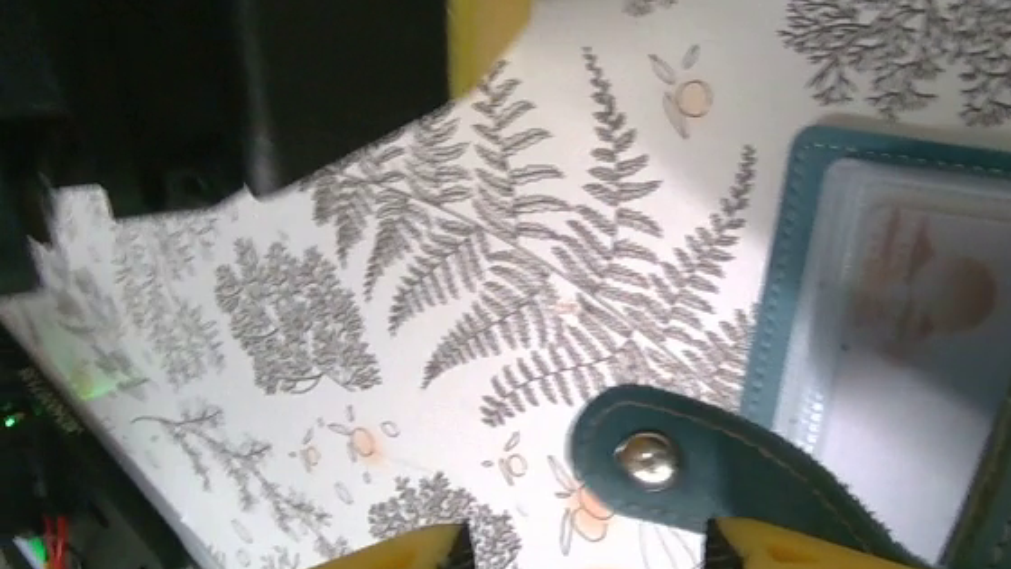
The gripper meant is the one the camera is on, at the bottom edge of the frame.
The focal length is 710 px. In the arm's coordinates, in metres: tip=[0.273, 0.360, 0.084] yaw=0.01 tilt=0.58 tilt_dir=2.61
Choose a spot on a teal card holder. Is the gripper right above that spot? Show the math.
Teal card holder: at (937, 306)
Where the gripper would land: (661, 485)
Offset right in the picture ≈ 0.037 m
Offset up in the picture ≈ 0.027 m
Picture right, in the arm's axes = (cos(yaw), sin(yaw)) = (cos(0.01), sin(0.01)) = (1.000, 0.010)
Picture up, in the arm's axes = (-sin(yaw), cos(yaw)) = (-0.010, 1.000)
Move = offset right * picture right + offset up * picture up = 0.037 * (1.000, 0.010) + 0.027 * (-0.010, 1.000) = (0.037, 0.027) m
New position = tip + move = (0.273, 0.360) + (0.037, 0.027) = (0.310, 0.387) m
Length of the move = sqrt(0.037^2 + 0.027^2) = 0.046 m
Lined up (within 0.02 m)? 0.046 >= 0.02, so no
